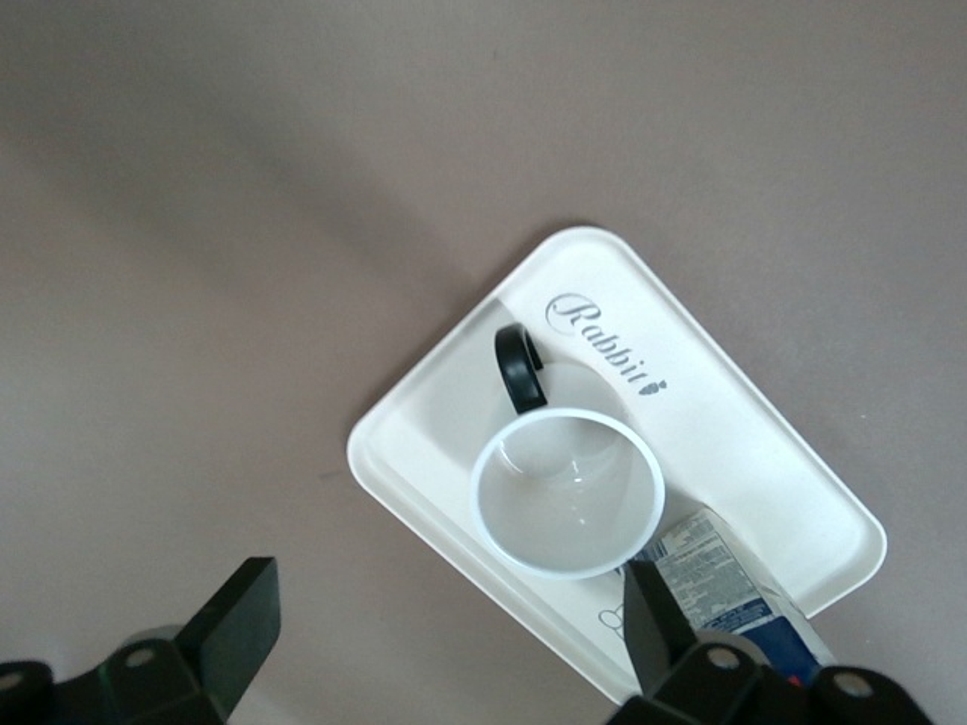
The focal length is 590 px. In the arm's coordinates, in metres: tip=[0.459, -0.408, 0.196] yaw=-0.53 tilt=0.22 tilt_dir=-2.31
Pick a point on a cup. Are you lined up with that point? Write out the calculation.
Cup: pixel (565, 482)
Spot straight below the gripper: (485, 372)
Gap right in the picture ~ 0.050 m
Gap up in the picture ~ -0.074 m
Picture right, in the arm's axes = (cos(yaw), sin(yaw)) = (cos(-0.53), sin(-0.53)) = (0.863, -0.506)
Picture up, in the arm's axes = (-sin(yaw), cos(yaw)) = (0.506, 0.863)
Move = gap right * picture right + gap up * picture up = 0.050 * (0.863, -0.506) + (-0.074) * (0.506, 0.863) = (0.006, -0.089) m
Goal = tip + move = (0.459, -0.408) + (0.006, -0.089) = (0.465, -0.497) m
Length of the move = sqrt(0.006**2 + (-0.089)**2) = 0.089 m
Lined up (within 0.02 m)? 0.089 >= 0.02, so no
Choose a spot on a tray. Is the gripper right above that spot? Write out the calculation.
Tray: pixel (582, 293)
Spot straight below the gripper: (485, 372)
Gap right in the picture ~ 0.056 m
Gap up in the picture ~ 0.048 m
Picture right, in the arm's axes = (cos(yaw), sin(yaw)) = (cos(-0.53), sin(-0.53)) = (0.863, -0.506)
Picture up, in the arm's axes = (-sin(yaw), cos(yaw)) = (0.506, 0.863)
Move = gap right * picture right + gap up * picture up = 0.056 * (0.863, -0.506) + 0.048 * (0.506, 0.863) = (0.073, 0.013) m
Goal = tip + move = (0.459, -0.408) + (0.073, 0.013) = (0.532, -0.395) m
Length of the move = sqrt(0.073**2 + 0.013**2) = 0.074 m
Lined up (within 0.02 m)? 0.074 >= 0.02, so no
